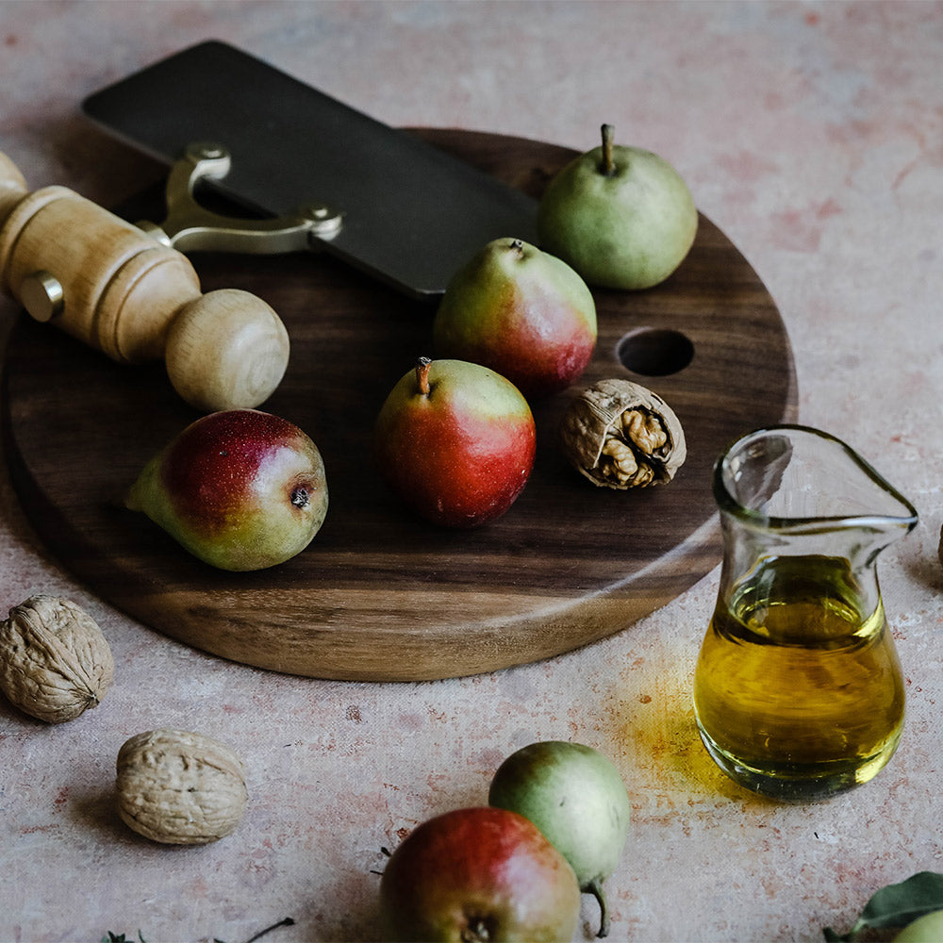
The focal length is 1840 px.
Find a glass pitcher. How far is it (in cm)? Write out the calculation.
Position in the image: (802, 618)
Edges: (799, 799), (804, 428)
Apparent span = sqrt((804 - 799)^2 + (799 - 428)^2) = 371 px
Real span ≈ 10.8 cm
Depth = focal length * real span / apparent span = 1840 * 10.8 / 371 = 53.6 cm
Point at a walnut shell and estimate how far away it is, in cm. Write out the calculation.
Position in the image: (179, 786)
Edges: (117, 768), (244, 806)
Apparent span = sqrt((244 - 117)^2 + (806 - 768)^2) = 133 px
Real span ≈ 3.9 cm
Depth = focal length * real span / apparent span = 1840 * 3.9 / 133 = 54.0 cm
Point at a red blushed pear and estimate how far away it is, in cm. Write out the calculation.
Position in the image: (236, 490)
Edges: (130, 488), (326, 492)
Apparent span = sqrt((326 - 130)^2 + (492 - 488)^2) = 196 px
Real span ≈ 6.3 cm
Depth = focal length * real span / apparent span = 1840 * 6.3 / 196 = 59.1 cm
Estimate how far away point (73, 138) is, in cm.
85.6
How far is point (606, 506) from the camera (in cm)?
62.1
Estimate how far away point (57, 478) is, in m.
0.636
